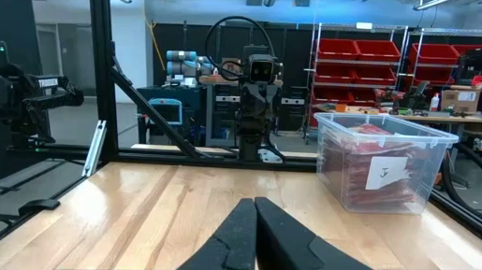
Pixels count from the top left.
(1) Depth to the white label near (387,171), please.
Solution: 20.1 in
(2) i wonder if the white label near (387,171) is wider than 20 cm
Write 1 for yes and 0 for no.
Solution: 0
